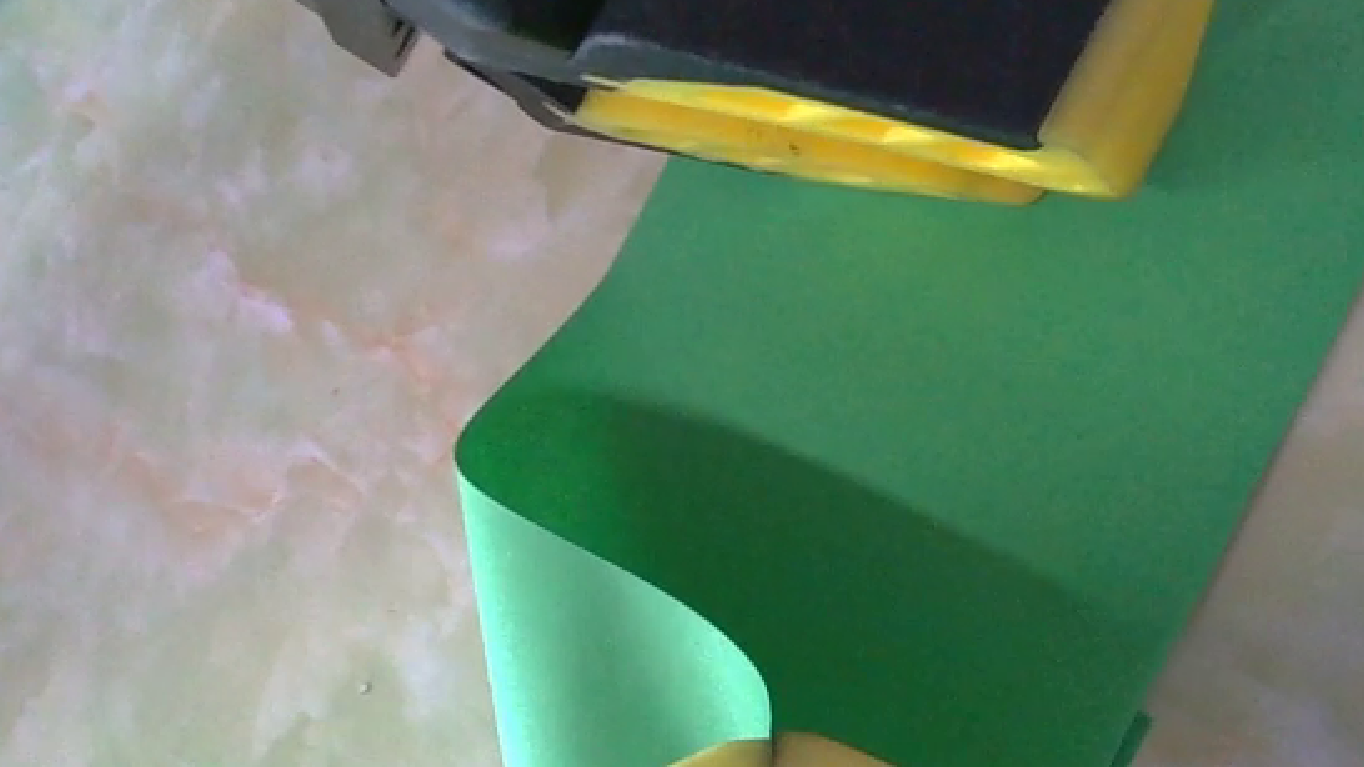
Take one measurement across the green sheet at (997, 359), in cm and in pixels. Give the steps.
Actual size: about 9.6 cm
Endpoints: (658, 190), (1253, 487)
Size in the image = sqrt((1253 - 658)^2 + (487 - 190)^2) = 665 px
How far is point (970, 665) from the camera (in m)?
0.119
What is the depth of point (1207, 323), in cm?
11.7
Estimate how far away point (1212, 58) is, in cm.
12.3
